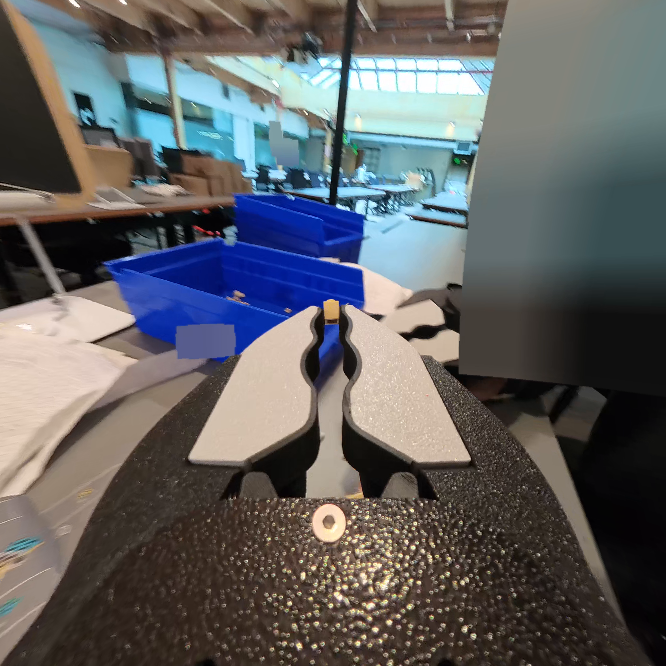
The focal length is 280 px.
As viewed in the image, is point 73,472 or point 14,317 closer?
point 73,472

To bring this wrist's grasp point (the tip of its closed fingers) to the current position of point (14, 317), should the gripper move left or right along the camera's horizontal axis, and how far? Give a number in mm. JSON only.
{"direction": "left", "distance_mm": 449}

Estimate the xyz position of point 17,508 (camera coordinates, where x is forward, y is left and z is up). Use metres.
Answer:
(0.173, 0.196, -0.109)

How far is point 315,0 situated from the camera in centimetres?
434.8

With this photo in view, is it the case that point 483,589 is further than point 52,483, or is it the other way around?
point 52,483

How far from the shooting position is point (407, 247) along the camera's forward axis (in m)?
1.47

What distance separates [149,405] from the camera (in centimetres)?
29.4

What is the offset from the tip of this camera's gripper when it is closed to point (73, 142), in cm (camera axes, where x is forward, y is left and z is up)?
(25.0, 36.4, 25.7)

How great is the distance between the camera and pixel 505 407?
1.166 ft

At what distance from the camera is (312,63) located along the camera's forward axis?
4801 millimetres

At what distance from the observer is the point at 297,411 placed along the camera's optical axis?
0.07 m

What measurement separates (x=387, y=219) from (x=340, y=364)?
2.63m

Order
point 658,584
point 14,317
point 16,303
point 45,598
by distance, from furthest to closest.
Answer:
point 16,303, point 14,317, point 658,584, point 45,598

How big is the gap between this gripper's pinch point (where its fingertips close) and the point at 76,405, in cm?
27.3

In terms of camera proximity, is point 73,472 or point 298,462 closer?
point 298,462

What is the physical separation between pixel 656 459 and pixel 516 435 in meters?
0.11

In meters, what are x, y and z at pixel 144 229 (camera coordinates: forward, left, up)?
(1.742, 1.177, 0.647)

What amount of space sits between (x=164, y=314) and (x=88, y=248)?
1.95 meters

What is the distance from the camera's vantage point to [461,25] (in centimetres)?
405.4

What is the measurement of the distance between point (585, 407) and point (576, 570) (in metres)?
1.60

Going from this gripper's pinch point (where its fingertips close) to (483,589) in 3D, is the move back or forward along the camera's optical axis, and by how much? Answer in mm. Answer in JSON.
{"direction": "back", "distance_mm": 101}

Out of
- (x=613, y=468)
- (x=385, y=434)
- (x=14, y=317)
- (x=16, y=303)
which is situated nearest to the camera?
(x=385, y=434)

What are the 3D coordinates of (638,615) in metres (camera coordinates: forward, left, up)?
(0.200, -0.218, -0.202)

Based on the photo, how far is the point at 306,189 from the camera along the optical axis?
4701 mm

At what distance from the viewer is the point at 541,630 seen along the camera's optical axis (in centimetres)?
3.8

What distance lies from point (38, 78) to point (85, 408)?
43.7 cm
